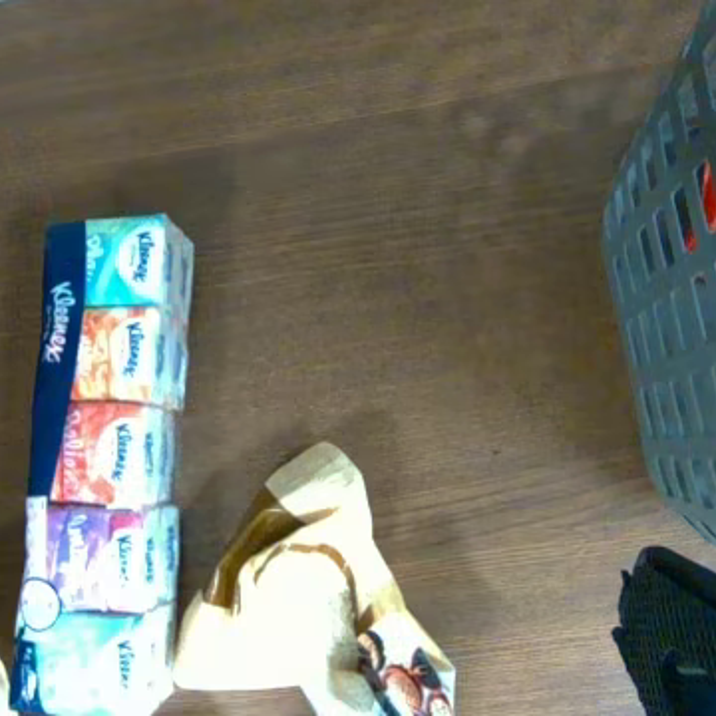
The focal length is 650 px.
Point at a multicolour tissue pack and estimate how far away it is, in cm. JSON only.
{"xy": [100, 573], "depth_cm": 33.0}
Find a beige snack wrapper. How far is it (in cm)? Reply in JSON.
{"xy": [299, 619], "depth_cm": 34.1}
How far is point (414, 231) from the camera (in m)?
0.410
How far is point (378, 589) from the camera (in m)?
0.349
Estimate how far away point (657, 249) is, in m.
0.285
